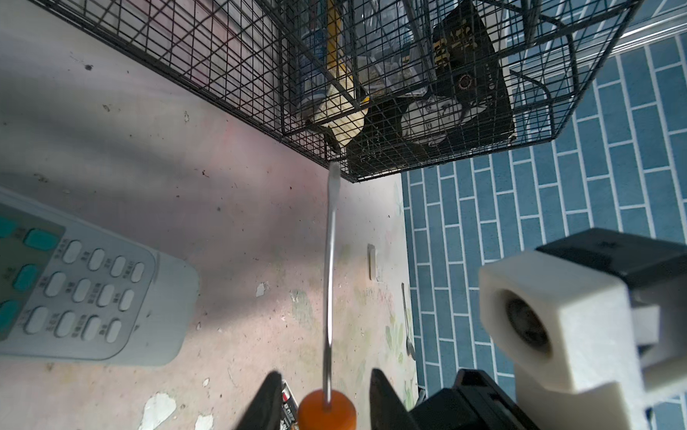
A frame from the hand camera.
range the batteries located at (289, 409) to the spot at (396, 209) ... 489 millimetres
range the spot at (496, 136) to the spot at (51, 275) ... 391 millimetres
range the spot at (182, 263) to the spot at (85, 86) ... 100 millimetres
